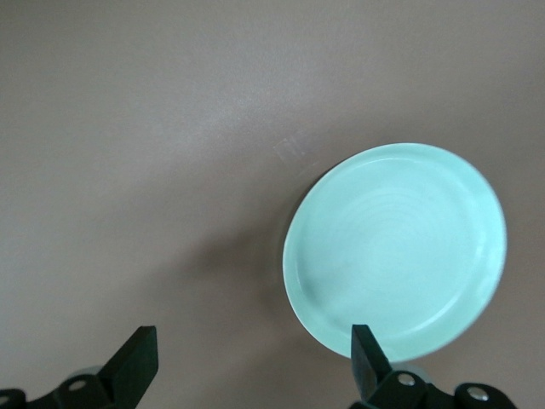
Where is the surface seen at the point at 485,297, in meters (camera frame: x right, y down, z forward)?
(0.192, 0.082, 0.298)

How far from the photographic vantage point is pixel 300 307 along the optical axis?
28.3cm

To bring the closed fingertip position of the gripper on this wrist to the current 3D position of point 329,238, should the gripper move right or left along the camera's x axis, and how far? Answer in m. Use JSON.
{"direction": "right", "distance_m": 0.056}

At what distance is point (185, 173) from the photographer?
0.845 ft

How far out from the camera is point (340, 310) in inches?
11.63

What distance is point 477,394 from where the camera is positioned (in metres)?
0.094

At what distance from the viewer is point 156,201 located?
260 mm

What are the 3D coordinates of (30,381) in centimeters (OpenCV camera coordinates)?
(-21.2, 14.9, 28.3)

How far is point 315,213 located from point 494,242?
163mm

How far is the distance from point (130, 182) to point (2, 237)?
0.109 meters

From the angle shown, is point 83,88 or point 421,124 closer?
point 83,88

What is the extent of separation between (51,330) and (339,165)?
27.6 cm

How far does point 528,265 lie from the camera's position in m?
0.305

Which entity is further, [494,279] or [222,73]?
[494,279]

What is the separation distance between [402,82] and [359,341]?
0.680ft

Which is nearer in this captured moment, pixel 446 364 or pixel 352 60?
pixel 352 60

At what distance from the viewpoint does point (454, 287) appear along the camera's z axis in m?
0.300

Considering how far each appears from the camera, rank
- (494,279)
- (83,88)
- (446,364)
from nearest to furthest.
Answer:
(83,88) < (494,279) < (446,364)

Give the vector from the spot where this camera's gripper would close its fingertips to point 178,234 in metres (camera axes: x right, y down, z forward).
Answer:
(-0.068, -0.041, 0.103)

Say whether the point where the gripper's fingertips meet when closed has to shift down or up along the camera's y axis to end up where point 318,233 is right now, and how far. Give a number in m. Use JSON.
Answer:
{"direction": "up", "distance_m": 0.041}

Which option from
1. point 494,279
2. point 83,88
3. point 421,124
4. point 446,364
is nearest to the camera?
point 83,88

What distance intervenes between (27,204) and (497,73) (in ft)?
1.258

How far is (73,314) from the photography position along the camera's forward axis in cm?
27.4

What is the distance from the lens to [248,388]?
30.5 cm

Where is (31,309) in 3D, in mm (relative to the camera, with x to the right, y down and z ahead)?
(-201, 84, 270)

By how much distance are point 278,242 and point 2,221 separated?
216mm

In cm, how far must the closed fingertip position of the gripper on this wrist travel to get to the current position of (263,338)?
14.3
